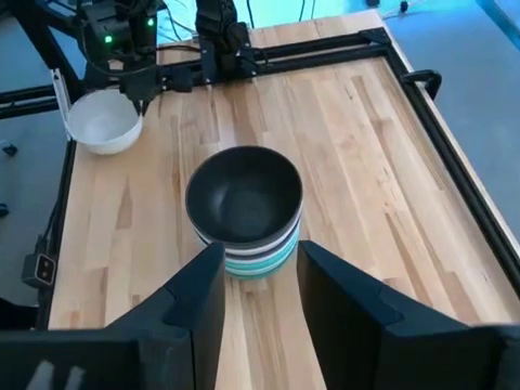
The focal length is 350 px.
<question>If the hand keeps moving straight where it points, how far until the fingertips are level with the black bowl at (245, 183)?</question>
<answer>Estimated 397 millimeters.</answer>
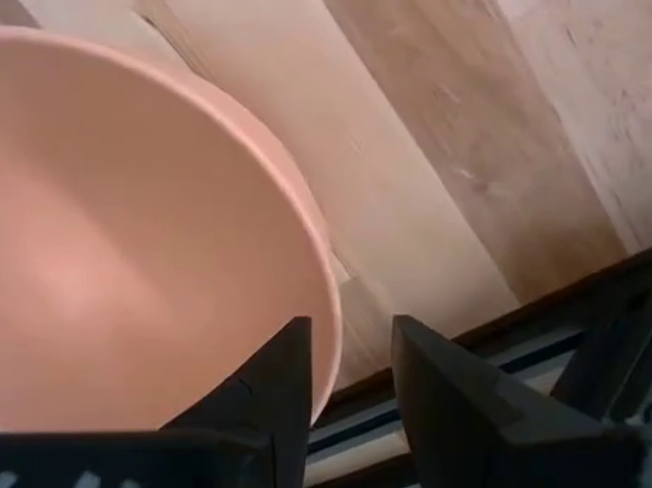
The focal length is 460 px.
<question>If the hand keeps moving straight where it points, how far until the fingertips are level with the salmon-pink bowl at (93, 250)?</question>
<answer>Estimated 81 millimeters.</answer>
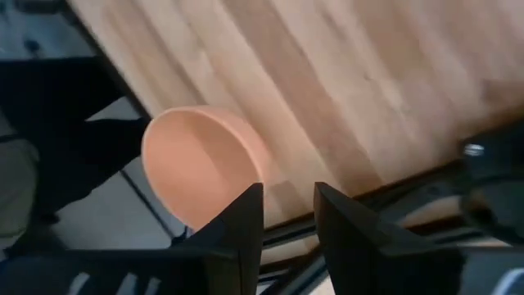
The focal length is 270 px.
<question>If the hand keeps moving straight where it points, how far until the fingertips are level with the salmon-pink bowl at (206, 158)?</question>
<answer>Estimated 237 millimeters.</answer>
